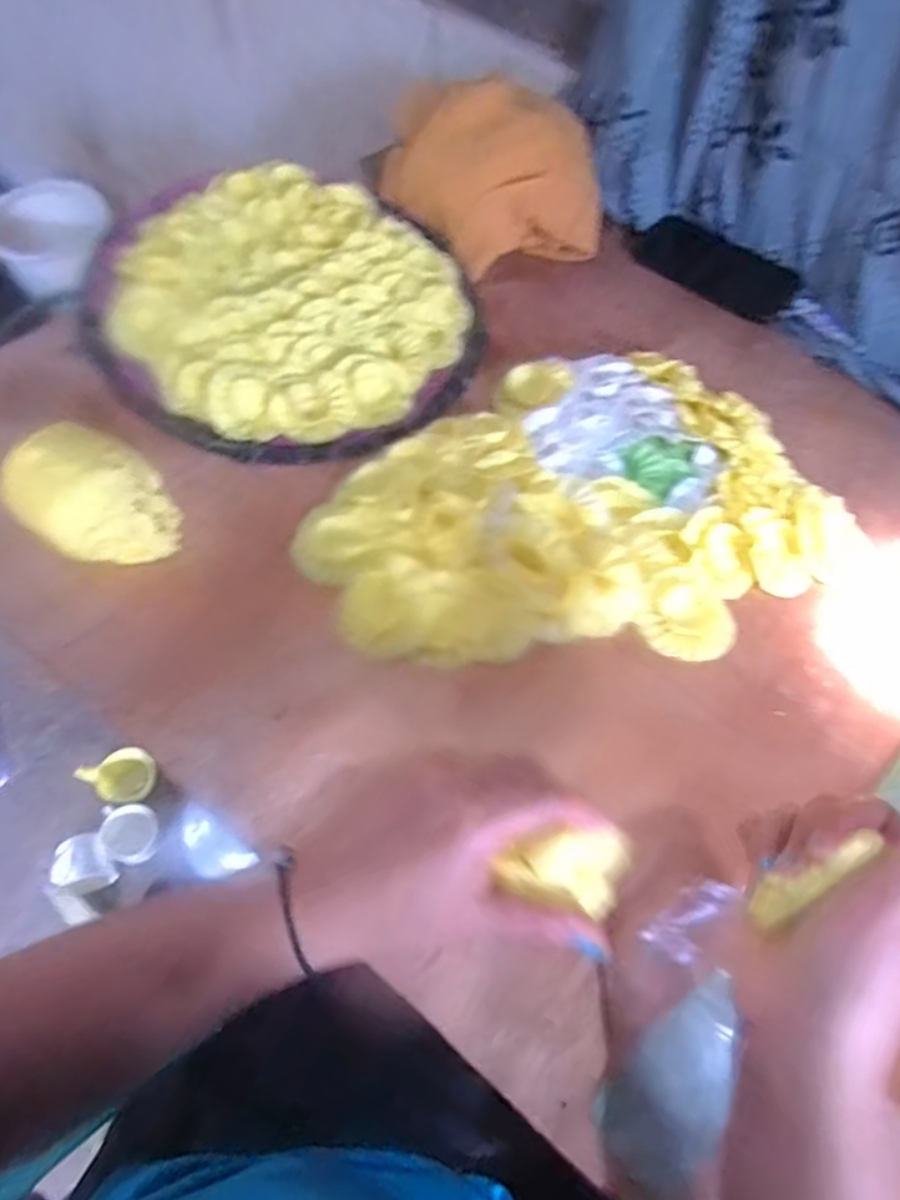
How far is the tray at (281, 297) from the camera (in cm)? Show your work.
Opposite edges: (77, 317), (482, 317)
True span ≈ 37.3 cm
Span in the image = 482 - 77 = 405 px
Focal length ≈ 690 px
Depth = focal length × true span / span in the image = 690 × 37.3 / 405 = 63.5 cm
